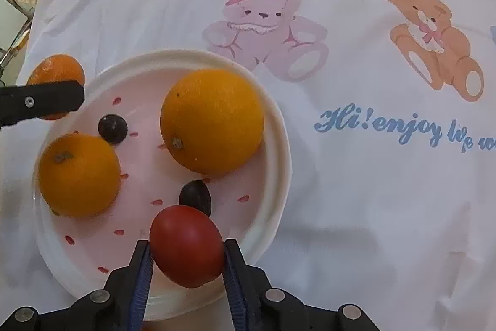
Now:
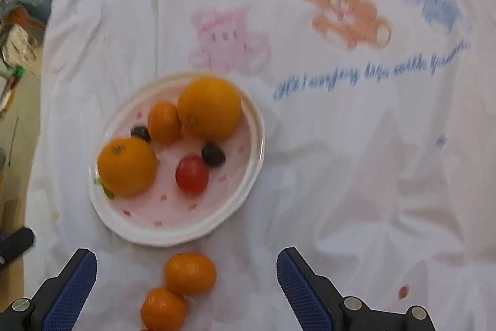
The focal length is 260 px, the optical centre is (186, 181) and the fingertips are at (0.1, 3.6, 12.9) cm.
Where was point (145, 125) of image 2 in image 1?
[121, 115]
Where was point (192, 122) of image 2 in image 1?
[176, 145]
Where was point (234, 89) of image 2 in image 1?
[258, 97]
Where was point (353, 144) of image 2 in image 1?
[410, 245]
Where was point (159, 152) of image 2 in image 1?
[127, 163]
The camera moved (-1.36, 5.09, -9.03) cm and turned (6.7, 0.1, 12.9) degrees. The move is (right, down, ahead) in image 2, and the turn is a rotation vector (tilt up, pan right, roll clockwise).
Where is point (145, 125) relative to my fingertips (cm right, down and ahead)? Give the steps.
In image 1: (121, 115)
Lens distortion: small
With the camera's turn undone = (121, 115) rotated by (-6.7, -0.1, -12.9) degrees = (112, 162)
Shift in y = 162 - 125 = 37 px
Pixels from centre = 162 - 181 = -19 px
Depth = (focal length · move down - pixels from centre · move ahead) / shift = (260 · 5.09 - (-19) · (-9.03)) / 37 = (1323.4 - 171.57) / 37 = 1151.83 / 37 = 31.1 cm
Right of the camera ≈ -5.1 cm
Down from the camera ≈ -6.9 cm
Offset = (right, down, depth) - fingertips = (-5.1, -6.9, 31.1) - (0.1, 3.6, 12.9) = (-5.2, -10.5, 18.2) cm
Would closing now pinch that exact spot? no
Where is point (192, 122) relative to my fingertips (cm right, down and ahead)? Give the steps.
In image 1: (176, 145)
Lens distortion: small
With the camera's turn undone = (176, 145) rotated by (-6.7, -0.1, -12.9) degrees = (171, 179)
Shift in y = 179 - 122 = 57 px
Pixels from centre = 179 - 181 = -2 px
Depth = (focal length · move down - pixels from centre · move ahead) / shift = (260 · 5.09 - (-2) · (-9.03)) / 57 = (1323.4 - 18.06) / 57 = 1305.34 / 57 = 22.9 cm
Right of the camera = (x - centre x) · depth / focal length = (192 - 186) · 22.9 / 260 = 0.5 cm
Down from the camera = (y - centre y) · depth / focal length = (122 - 181) · 22.9 / 260 = -5.2 cm
Offset = (right, down, depth) - fingertips = (0.5, -5.2, 22.9) - (0.1, 3.6, 12.9) = (0.4, -8.8, 10.0) cm
Would closing now pinch that exact spot? no
